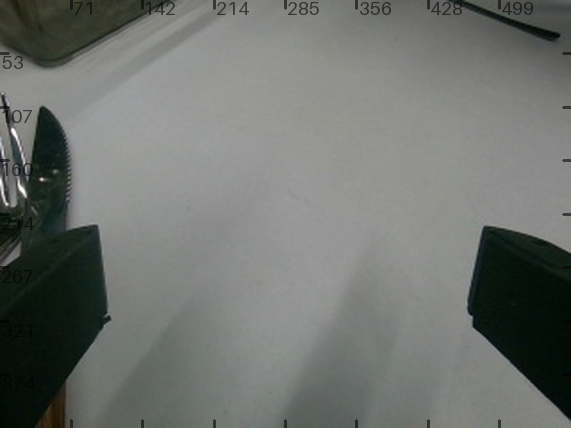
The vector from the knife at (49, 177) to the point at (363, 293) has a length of five inches.
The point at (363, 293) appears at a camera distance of six inches.
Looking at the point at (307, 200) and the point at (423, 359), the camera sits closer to the point at (423, 359).
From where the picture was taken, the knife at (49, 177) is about five inches away.
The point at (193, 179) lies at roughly six inches from the camera.
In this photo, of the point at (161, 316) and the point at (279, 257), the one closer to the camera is the point at (161, 316).
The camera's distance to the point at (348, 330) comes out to five inches.
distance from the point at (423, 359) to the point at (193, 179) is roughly four inches
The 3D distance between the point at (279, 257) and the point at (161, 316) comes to two inches.
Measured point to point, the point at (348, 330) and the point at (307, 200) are two inches apart.
